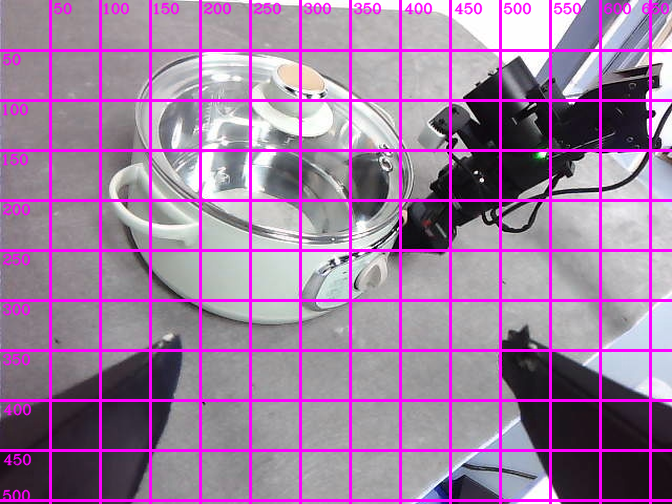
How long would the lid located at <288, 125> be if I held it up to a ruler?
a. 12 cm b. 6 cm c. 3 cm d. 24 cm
d
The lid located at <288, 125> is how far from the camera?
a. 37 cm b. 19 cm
a
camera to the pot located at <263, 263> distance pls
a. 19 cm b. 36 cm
b
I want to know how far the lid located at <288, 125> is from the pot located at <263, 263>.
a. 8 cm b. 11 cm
b
